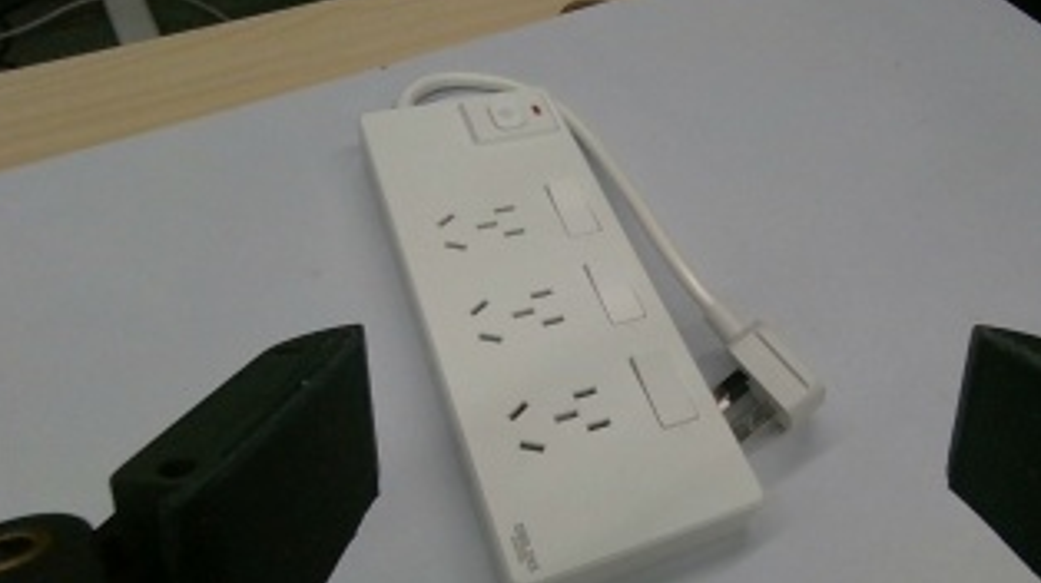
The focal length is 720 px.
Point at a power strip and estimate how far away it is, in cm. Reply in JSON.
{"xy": [614, 478], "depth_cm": 22.6}
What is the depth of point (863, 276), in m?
0.321
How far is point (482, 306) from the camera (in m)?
0.258
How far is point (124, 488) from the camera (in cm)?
6.5
